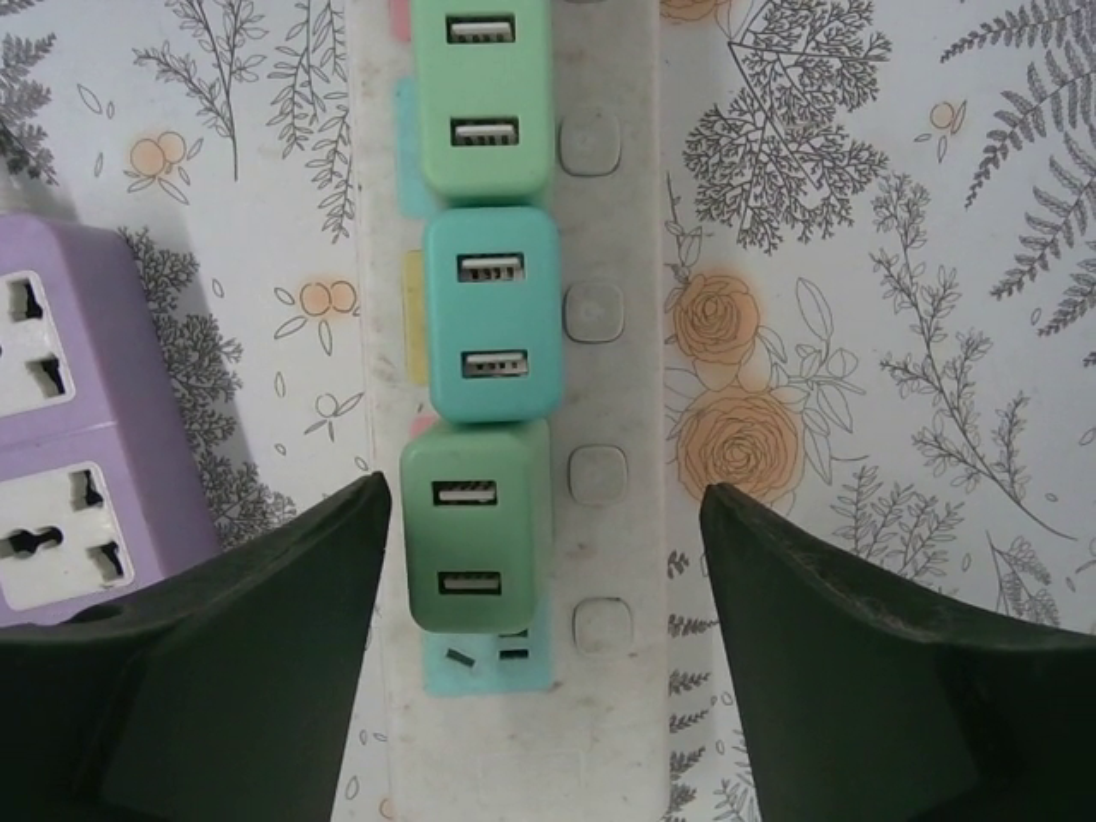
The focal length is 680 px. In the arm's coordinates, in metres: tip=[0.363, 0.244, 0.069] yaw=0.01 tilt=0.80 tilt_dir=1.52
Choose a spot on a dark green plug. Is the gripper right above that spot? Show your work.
Dark green plug: at (476, 523)
Where the gripper would land: (543, 494)
Gap right in the image ≈ -0.014 m
Gap up in the image ≈ -0.001 m
Image right, in the arm's axes = (cos(yaw), sin(yaw)) = (cos(0.01), sin(0.01)) = (1.000, 0.010)
Image up, in the arm's axes = (-sin(yaw), cos(yaw)) = (-0.010, 1.000)
Move = gap right * image right + gap up * image up = -0.014 * (1.000, 0.010) + (-0.001) * (-0.010, 1.000) = (-0.014, -0.001) m
Target = tip + move = (0.363, 0.244) + (-0.014, -0.001) = (0.349, 0.243) m
Distance to move = sqrt((-0.014)^2 + (-0.001)^2) = 0.014 m
Lined up (within 0.02 m)? 0.014 < 0.02, so yes
